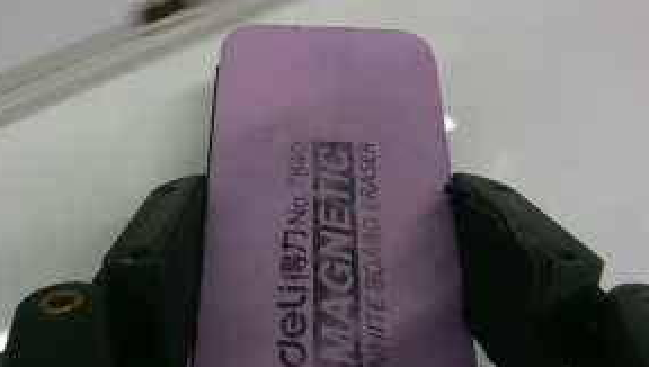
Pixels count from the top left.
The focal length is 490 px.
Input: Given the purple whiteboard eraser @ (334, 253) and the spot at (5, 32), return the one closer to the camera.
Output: The purple whiteboard eraser @ (334, 253).
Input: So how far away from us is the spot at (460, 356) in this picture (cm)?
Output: 8.1 centimeters.
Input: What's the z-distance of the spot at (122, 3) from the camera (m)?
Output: 0.164 meters.
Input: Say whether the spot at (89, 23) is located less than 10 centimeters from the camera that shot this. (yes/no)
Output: No.
